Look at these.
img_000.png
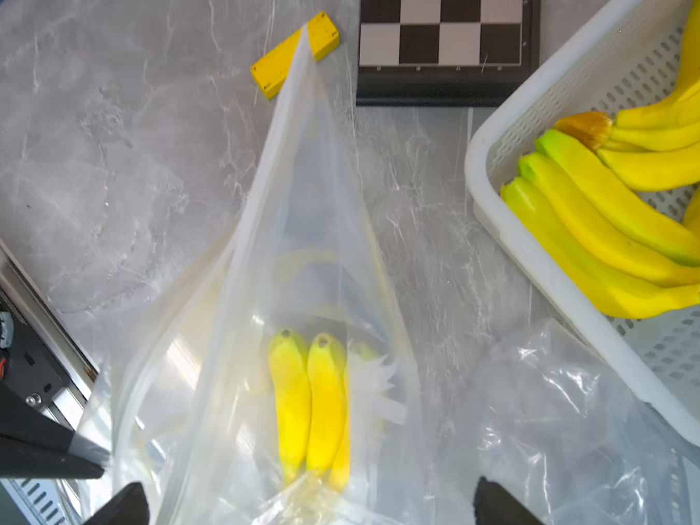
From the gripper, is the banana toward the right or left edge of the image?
right
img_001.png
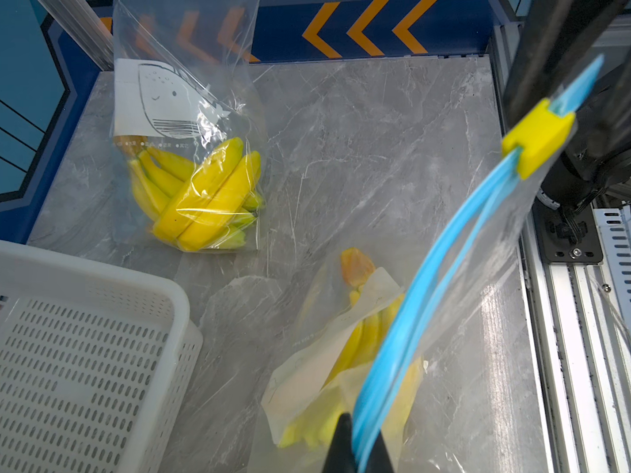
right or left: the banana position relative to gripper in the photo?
left
